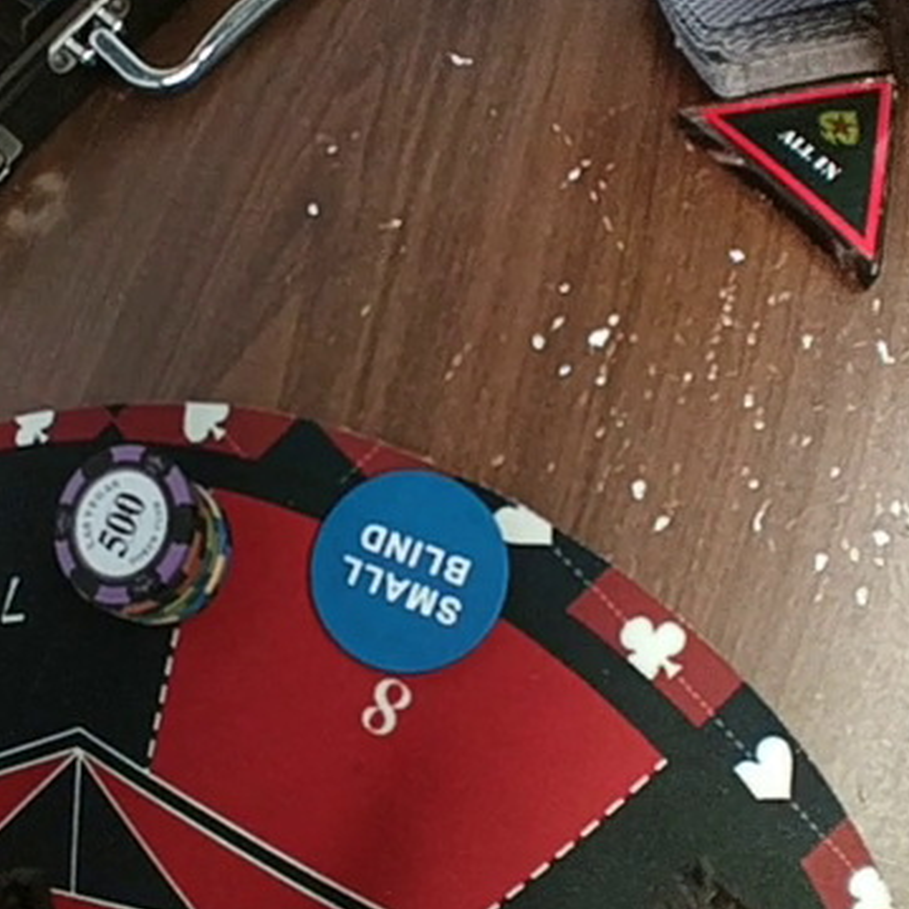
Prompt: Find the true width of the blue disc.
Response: 0.048 m

